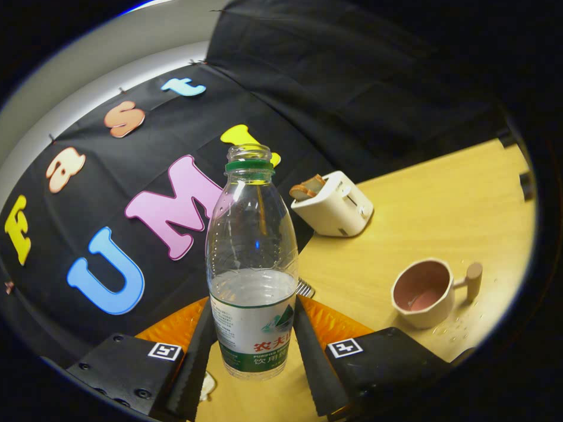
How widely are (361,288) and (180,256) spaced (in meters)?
0.54

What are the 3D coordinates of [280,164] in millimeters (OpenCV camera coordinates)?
(1, -234, 842)

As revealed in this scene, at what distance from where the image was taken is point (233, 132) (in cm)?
78.6

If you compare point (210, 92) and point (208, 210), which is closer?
point (208, 210)

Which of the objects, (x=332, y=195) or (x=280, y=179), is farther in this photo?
(x=280, y=179)

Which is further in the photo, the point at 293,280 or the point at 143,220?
the point at 143,220

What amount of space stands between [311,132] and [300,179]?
337 millimetres

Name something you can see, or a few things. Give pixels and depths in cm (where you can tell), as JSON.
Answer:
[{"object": "cream toaster", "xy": [336, 205], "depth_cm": 47.8}, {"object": "bottle", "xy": [251, 265], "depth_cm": 9.8}, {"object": "label", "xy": [255, 339], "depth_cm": 9.3}, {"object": "cup", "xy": [424, 291]}, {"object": "wooden table", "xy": [434, 200]}]

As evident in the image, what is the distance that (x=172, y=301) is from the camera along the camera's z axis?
503mm

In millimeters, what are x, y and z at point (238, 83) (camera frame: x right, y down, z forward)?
(-224, -877, 902)

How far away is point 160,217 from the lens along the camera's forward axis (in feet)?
1.85

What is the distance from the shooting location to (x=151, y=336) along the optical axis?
65 millimetres

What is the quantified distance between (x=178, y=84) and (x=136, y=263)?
1044 mm

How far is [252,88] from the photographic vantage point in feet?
2.95

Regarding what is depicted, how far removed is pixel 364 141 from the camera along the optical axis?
83.6 centimetres

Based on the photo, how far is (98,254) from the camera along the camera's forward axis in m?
0.42

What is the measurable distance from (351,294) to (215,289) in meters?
0.36

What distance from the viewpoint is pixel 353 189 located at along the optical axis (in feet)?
1.64
